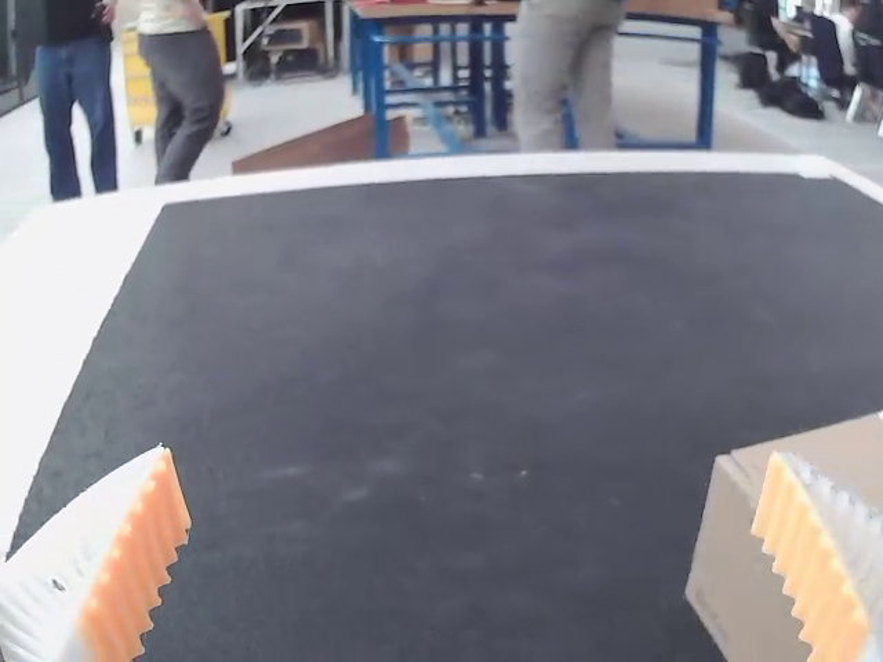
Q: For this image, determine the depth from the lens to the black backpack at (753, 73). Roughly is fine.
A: 5.40 m
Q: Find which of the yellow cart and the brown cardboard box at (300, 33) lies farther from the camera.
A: the brown cardboard box
